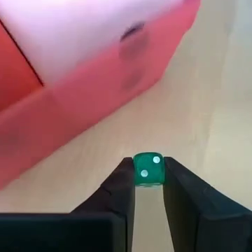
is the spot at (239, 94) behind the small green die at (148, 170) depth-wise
Yes
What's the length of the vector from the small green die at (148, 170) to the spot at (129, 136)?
~69 mm
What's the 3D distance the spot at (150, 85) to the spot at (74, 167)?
~84 mm
